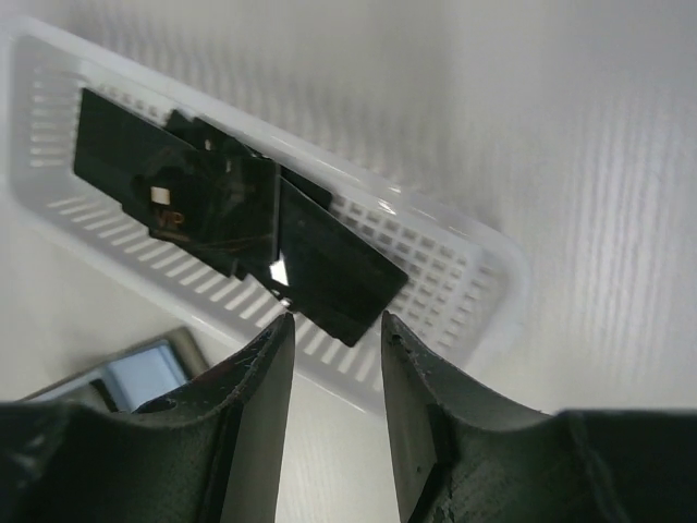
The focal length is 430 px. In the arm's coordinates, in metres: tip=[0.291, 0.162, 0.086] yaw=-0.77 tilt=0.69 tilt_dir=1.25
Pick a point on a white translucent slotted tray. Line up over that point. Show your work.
White translucent slotted tray: pixel (463, 300)
Spot straight below the gripper: (385, 273)
Offset right in the picture ≈ 0.038 m
Offset up in the picture ≈ -0.012 m
Picture right, in the arm's axes = (cos(yaw), sin(yaw)) = (cos(-0.77), sin(-0.77)) = (0.718, -0.696)
Picture up, in the arm's axes = (-sin(yaw), cos(yaw)) = (0.696, 0.718)
Move = offset right * picture right + offset up * picture up = 0.038 * (0.718, -0.696) + (-0.012) * (0.696, 0.718) = (0.019, -0.035) m
New position = tip + move = (0.291, 0.162) + (0.019, -0.035) = (0.310, 0.127) m
Length of the move = sqrt(0.019^2 + (-0.035)^2) = 0.040 m
Already lined up (within 0.02 m)? 0.040 >= 0.02, so no
